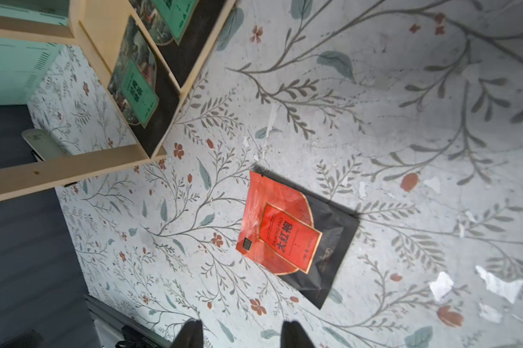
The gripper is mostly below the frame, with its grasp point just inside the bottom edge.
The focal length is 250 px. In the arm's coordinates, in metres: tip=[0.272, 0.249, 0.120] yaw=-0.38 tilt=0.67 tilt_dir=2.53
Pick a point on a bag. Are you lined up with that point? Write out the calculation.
Bag: pixel (296, 234)
Going straight down, the gripper lands at: (340, 227)
Error right in the picture ≈ -0.032 m
Error up in the picture ≈ -0.015 m
Picture right, in the arm's axes = (cos(yaw), sin(yaw)) = (cos(-0.38), sin(-0.38)) = (0.929, -0.371)
Picture up, in the arm's axes = (-sin(yaw), cos(yaw)) = (0.371, 0.929)
Move = error right * picture right + error up * picture up = -0.032 * (0.929, -0.371) + (-0.015) * (0.371, 0.929) = (-0.035, -0.002) m
Target = tip + move = (0.272, 0.249) + (-0.035, -0.002) = (0.237, 0.247) m
Distance to move = sqrt((-0.035)^2 + (-0.002)^2) = 0.035 m
Lined up (within 0.02 m)? 0.035 >= 0.02, so no
